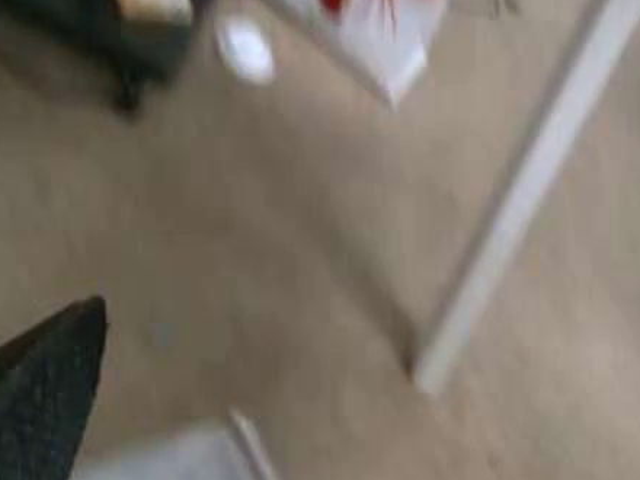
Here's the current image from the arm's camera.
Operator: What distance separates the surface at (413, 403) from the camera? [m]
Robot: 0.778
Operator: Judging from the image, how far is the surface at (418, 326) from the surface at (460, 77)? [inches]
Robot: 22.6
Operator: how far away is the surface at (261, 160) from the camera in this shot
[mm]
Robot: 951
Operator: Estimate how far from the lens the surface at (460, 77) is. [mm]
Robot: 1329
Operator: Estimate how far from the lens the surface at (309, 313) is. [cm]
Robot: 81.1
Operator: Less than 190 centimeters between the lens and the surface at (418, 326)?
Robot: yes
